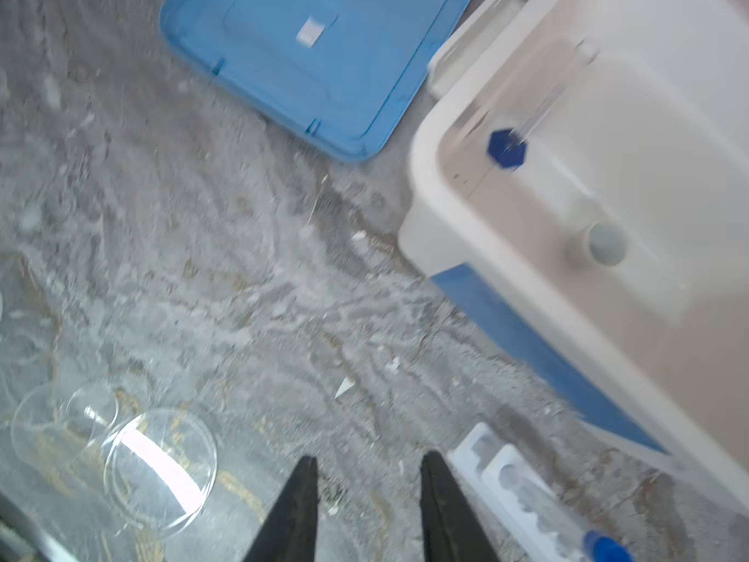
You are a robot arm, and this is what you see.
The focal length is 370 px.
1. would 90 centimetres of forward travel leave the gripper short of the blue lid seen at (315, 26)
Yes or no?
No.
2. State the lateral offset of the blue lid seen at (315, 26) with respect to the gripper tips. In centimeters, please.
left by 4.9
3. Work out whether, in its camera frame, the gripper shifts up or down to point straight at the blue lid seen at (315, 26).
up
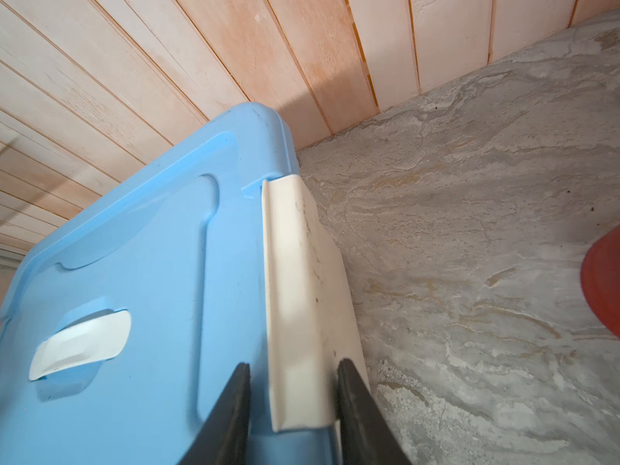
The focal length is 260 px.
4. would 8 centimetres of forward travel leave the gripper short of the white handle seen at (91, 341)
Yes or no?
No.
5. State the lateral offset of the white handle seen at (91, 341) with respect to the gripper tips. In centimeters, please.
left by 11.9
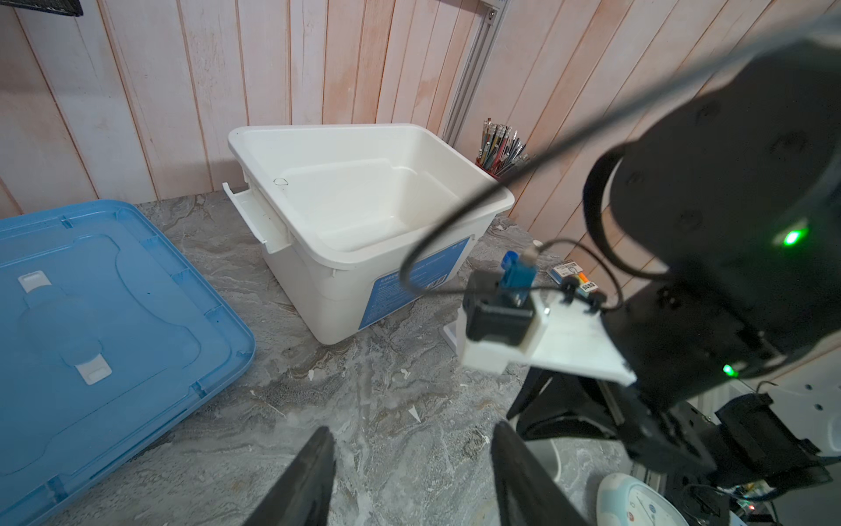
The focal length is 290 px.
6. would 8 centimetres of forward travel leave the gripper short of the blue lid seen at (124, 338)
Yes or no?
Yes.
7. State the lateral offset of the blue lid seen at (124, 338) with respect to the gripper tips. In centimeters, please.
left by 30.3
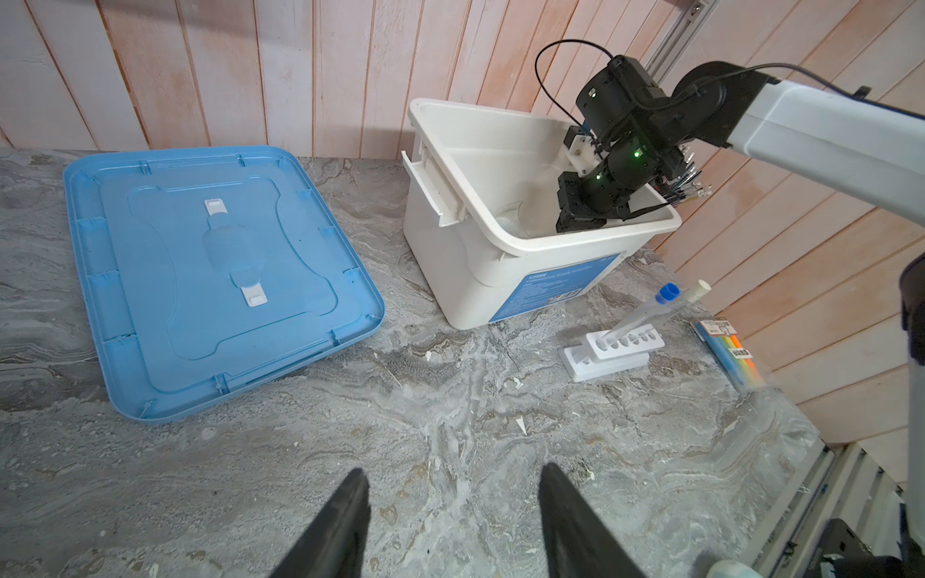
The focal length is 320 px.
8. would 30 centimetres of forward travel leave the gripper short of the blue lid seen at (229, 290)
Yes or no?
No.
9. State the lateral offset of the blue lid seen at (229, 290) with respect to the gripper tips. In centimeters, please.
left by 23.6
